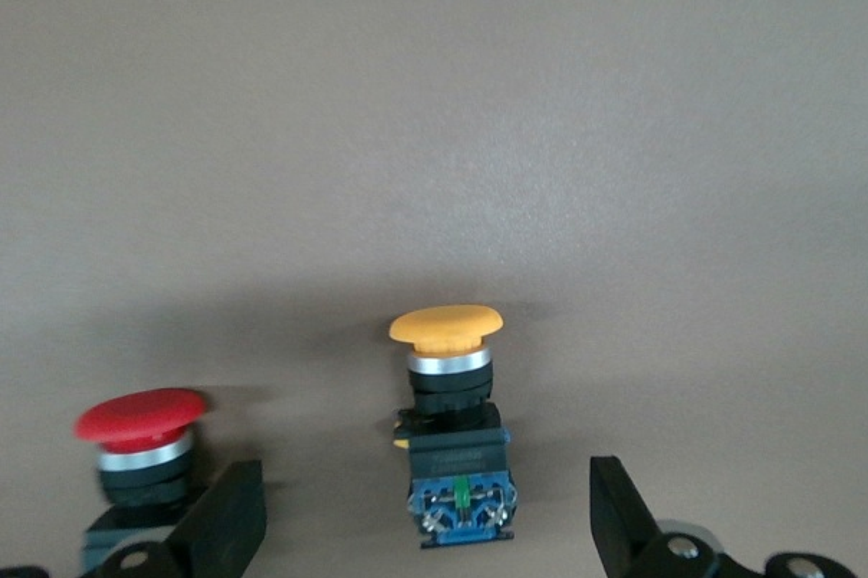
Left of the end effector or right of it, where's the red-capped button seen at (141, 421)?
Left, I think.
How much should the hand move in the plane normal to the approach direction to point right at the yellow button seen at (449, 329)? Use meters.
Go 0.006 m right and 0.034 m up.
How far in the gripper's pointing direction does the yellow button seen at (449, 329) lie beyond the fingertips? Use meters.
Around 0.034 m forward.
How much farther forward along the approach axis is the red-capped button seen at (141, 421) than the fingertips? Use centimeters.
Something like 2.6 cm.
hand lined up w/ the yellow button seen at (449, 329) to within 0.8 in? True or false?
false
